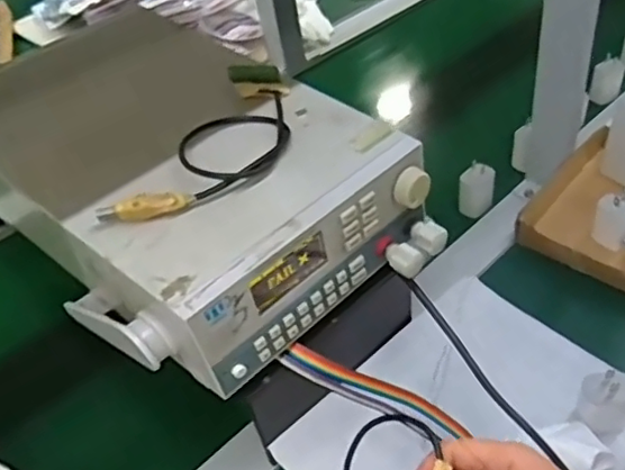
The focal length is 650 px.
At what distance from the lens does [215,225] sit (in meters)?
0.442

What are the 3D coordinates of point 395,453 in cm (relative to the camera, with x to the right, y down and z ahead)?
(6.6, 17.4, 50.1)

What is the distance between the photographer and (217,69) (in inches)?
21.09

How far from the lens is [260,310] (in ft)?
1.456

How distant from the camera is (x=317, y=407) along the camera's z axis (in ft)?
1.602

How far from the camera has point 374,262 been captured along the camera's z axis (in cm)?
50.2

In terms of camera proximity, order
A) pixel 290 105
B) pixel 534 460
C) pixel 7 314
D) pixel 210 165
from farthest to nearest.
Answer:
pixel 7 314
pixel 290 105
pixel 210 165
pixel 534 460

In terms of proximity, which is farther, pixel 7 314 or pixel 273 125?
pixel 7 314

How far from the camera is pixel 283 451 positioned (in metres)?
0.501

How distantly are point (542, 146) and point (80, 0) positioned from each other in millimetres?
705

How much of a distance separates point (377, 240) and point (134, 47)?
0.216 metres

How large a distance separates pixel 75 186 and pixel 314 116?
17.5 cm

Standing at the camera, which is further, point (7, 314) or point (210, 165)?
point (7, 314)

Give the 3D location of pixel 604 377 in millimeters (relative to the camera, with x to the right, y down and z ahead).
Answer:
(232, 113, 478)

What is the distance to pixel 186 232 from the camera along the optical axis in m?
0.441

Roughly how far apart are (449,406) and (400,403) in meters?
0.095

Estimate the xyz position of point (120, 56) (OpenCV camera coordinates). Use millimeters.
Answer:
(-127, -121, 505)

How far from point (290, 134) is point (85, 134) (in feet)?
0.456

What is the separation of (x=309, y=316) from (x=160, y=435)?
0.245 m

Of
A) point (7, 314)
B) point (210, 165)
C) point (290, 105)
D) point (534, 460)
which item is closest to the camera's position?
point (534, 460)

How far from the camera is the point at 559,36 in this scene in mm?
616

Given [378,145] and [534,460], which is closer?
[534,460]

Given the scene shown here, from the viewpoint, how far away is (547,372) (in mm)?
556
